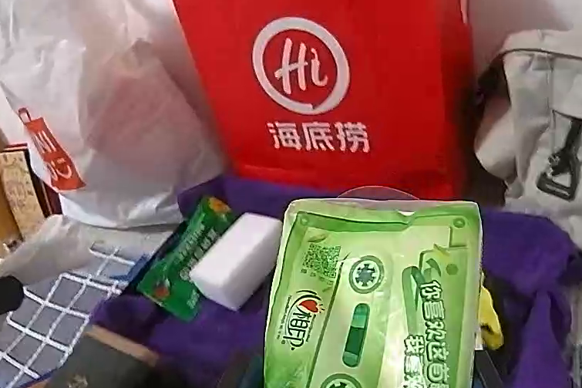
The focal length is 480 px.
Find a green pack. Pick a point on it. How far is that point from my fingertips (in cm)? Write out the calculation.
Where the fingertips would meet: pixel (365, 370), depth ≈ 12.9 cm
Green pack: pixel (371, 325), depth ≈ 10.5 cm
Ahead = object depth - fingertip depth = 10.5 - 12.9 = -2.4 cm
Right of the fingertips ≈ 0.1 cm
Down from the fingertips ≈ -1.7 cm
Straight-line distance = √(ahead² + right² + down²) = √((-2.4)² + 0.1² + (-1.7)²) = 2.9 cm
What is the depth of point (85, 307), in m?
0.414
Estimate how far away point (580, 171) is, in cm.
32.7
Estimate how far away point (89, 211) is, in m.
0.485
